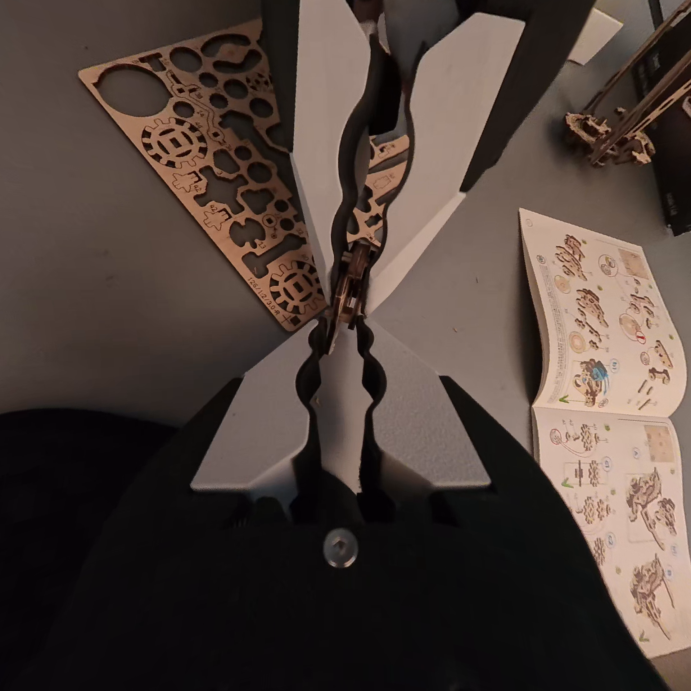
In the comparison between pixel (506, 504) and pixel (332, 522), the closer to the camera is pixel (506, 504).
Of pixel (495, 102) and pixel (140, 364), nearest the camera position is pixel (495, 102).
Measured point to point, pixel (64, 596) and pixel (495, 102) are 8.2 inches apart.
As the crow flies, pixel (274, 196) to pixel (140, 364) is 4.4 inches.
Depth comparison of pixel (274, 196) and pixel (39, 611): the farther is pixel (274, 196).
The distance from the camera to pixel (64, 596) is 3.8 inches.
